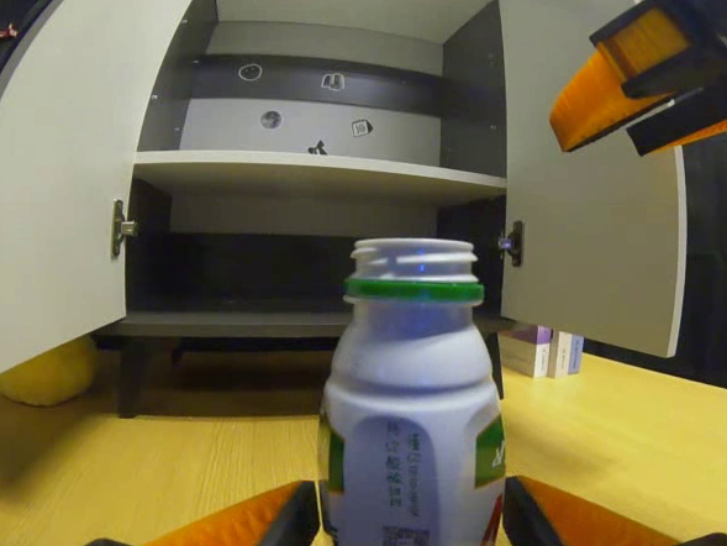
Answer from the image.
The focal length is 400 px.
Operator: Pixel (236, 231) is how far from the camera (mm)?
Robot: 649
Operator: What depth would a depth sensor at the camera report for the bottle at (411, 461) (mm)?
Robot: 85
Operator: How far from the wood-grain bench at (138, 467) is the bottle at (411, 461) (mm)?
Robot: 340
Operator: How far back from the lens is the wood-grain bench at (138, 467) (mm)?
Robot: 287
Operator: What's the range from the camera to pixel (253, 267) (mm)?
Robot: 658
Operator: distance camera pixel (673, 499)
(Unit: mm)
Robot: 204
Operator: How far away from the viewer does pixel (463, 368) sit (mm)?
Robot: 93
Operator: Is pixel (449, 545) further away from the camera than pixel (494, 42)?
Robot: no
